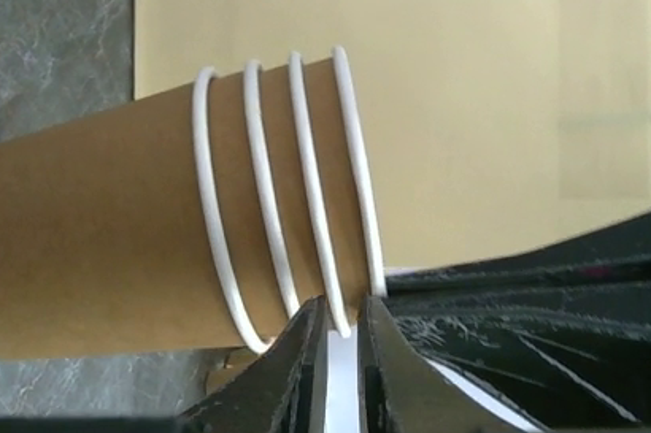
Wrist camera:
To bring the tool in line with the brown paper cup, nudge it left.
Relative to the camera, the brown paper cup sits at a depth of 6.7in.
